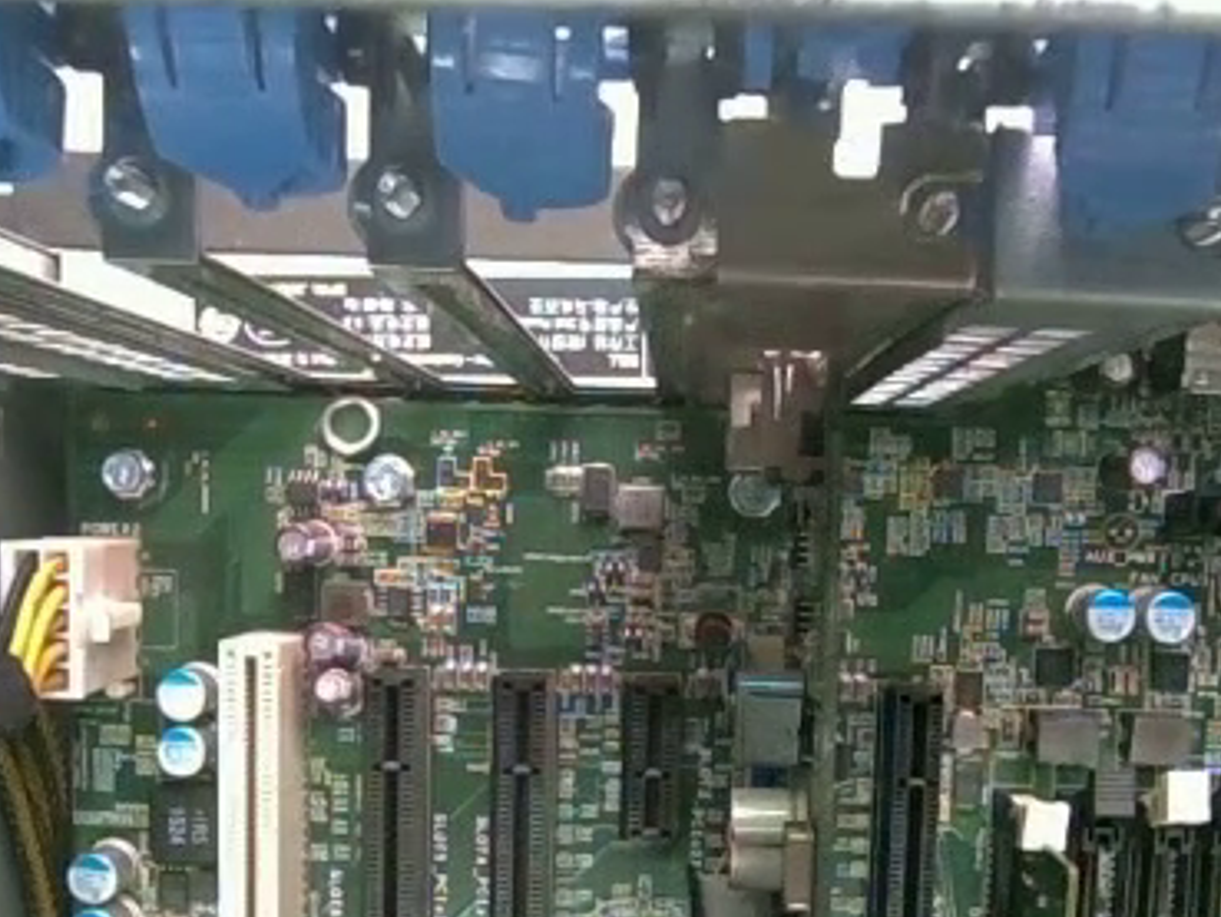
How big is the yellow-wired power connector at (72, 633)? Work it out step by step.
Actual span ≈ 2.3 cm
Edge pixels: (67, 539), (77, 701)
Apparent span = √((77 − 67)² + (701 − 539)²) = 162 px
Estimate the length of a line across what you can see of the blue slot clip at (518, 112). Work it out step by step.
Actual span ≈ 1.2 cm
Edge pixels: (431, 112), (610, 112)
Apparent span = 610 − 431 = 179 px
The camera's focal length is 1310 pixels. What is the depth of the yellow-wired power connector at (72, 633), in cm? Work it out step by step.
Distance from the camera = focal length × actual span / apparent span = 1310 × 2.3 / 162 = 18.6 cm
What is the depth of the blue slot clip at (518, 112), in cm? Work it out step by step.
Distance from the camera = focal length × actual span / apparent span = 1310 × 1.2 / 179 = 8.8 cm
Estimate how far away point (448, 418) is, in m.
0.207
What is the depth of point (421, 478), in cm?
20.8
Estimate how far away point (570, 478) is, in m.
0.208
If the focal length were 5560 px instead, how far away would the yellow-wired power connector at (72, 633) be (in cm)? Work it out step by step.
Distance from the camera = focal length × actual span / apparent span = 5560 × 2.3 / 162 = 78.9 cm
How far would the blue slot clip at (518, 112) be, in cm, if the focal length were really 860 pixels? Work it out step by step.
Distance from the camera = focal length × actual span / apparent span = 860 × 1.2 / 179 = 5.8 cm
